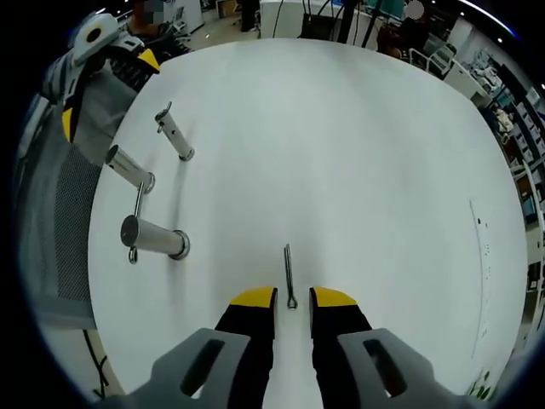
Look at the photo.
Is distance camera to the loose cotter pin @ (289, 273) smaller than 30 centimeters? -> Yes.
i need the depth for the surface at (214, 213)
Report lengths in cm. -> 15.0 centimeters.
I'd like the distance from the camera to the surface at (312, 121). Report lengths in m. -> 0.188 meters.
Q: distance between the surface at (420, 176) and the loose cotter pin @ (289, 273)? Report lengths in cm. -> 19.1 centimeters.
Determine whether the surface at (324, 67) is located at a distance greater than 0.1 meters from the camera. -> Yes.
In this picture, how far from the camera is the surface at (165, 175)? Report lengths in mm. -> 160 millimeters.
